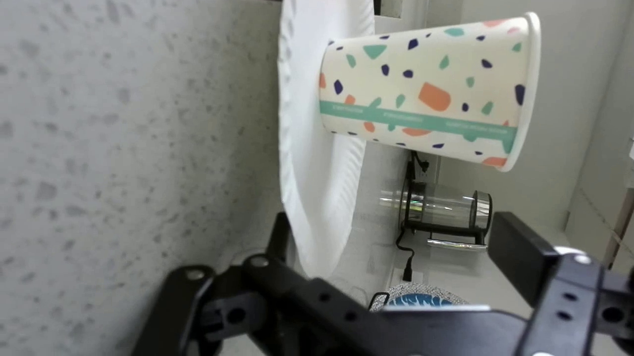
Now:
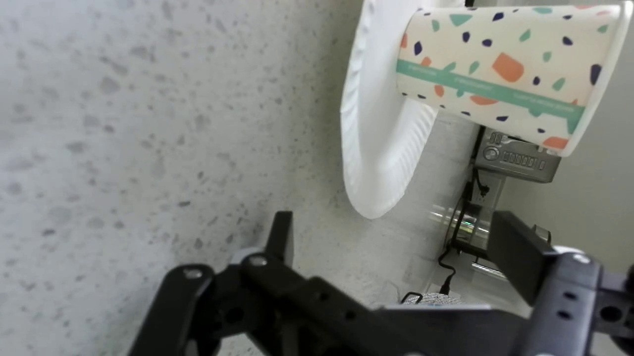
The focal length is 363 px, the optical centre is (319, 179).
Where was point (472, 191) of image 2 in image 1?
[414, 169]
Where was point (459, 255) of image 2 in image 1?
[414, 234]
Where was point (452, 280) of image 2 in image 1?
[413, 260]
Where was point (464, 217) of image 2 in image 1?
[412, 197]
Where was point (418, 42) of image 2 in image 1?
[337, 81]
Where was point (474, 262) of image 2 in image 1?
[429, 238]
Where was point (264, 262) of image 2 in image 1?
on the gripper
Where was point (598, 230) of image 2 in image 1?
[527, 180]
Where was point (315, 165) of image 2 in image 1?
hidden
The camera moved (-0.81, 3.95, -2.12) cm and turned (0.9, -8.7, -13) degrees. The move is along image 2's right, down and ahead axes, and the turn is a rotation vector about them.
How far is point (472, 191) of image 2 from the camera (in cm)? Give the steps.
Match in image 1: (414, 169)
Lens distortion: small
Corrected for the turn = (414, 169) rotated by (-0.9, 8.7, 13) degrees = (475, 204)
Parallax in y = 204 - 191 = 13 px
Pixels from centre = 204 - 179 = 25 px
Depth = (focal length * move down - pixels from centre * move ahead) / parallax = (363 * 3.95 - 25 * (-2.12)) / 13 = (1433.85 - (-53)) / 13 = 1486.85 / 13 = 114.4 cm
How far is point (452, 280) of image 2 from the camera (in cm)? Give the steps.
Match in image 1: (413, 260)
Lens distortion: small
Corrected for the turn = (413, 260) rotated by (-0.9, 8.7, 13) degrees = (452, 297)
Parallax in y = 297 - 280 = 17 px
Pixels from centre = 297 - 179 = 118 px
Depth = (focal length * move down - pixels from centre * move ahead) / parallax = (363 * 3.95 - 118 * (-2.12)) / 17 = (1433.85 - (-250.16)) / 17 = 1684.01 / 17 = 99.1 cm
